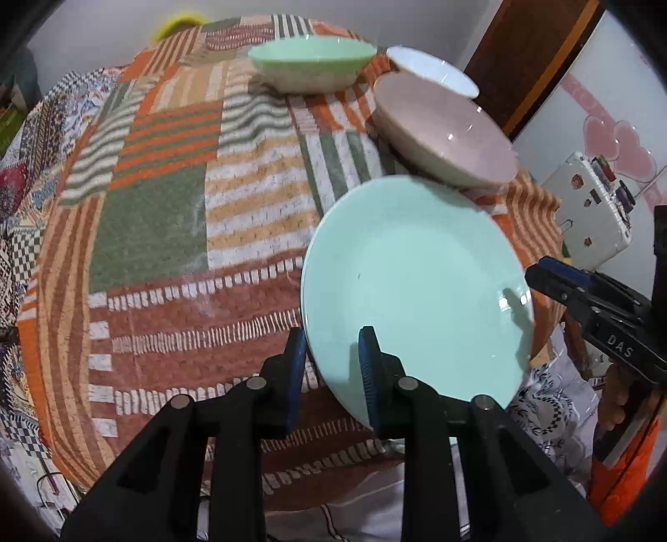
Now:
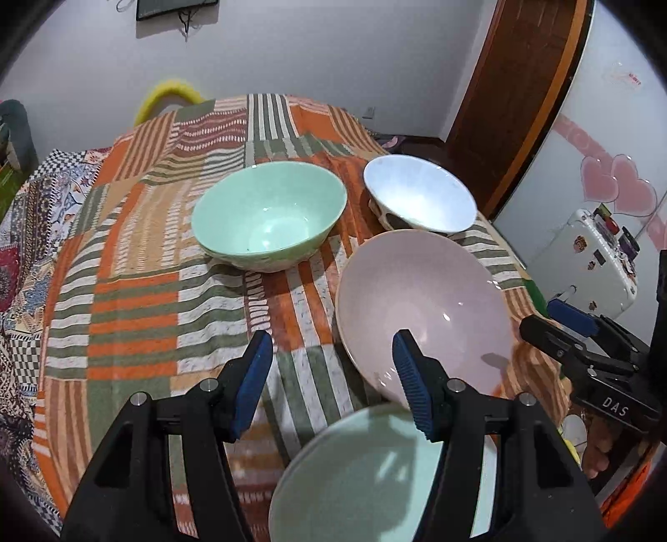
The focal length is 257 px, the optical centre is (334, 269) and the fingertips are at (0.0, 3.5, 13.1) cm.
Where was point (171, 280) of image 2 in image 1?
[214, 107]
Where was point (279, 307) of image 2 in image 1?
[321, 112]
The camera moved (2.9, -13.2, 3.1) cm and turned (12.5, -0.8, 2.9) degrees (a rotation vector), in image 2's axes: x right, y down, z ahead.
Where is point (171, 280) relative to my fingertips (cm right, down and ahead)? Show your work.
In image 1: (214, 107)
Lens distortion: too large to triangulate
Depth by eye ≈ 22.3 cm
Right of the camera ≈ -16.6 cm
Down from the camera ≈ 1.1 cm
Offset = (right, down, depth) - fingertips = (-16.6, 1.1, 22.3) - (0.0, 3.5, 13.1) = (-16.6, -2.4, 9.2) cm
Between the fingers? no
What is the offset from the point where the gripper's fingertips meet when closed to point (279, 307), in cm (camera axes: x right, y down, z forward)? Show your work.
In image 1: (321, 112)
Lens distortion: too large to triangulate
Depth by eye ≈ 20.8 cm
Right of the camera = (x - centre x) * depth / focal length = (279 - 334) * 20.8 / 257 = -4.5 cm
Down from the camera = (y - centre y) * depth / focal length = (307 - 269) * 20.8 / 257 = 3.1 cm
Offset = (right, down, depth) - fingertips = (-4.5, 3.1, 20.8) - (0.0, 3.5, 13.1) = (-4.5, -0.4, 7.7) cm
Between the fingers? no
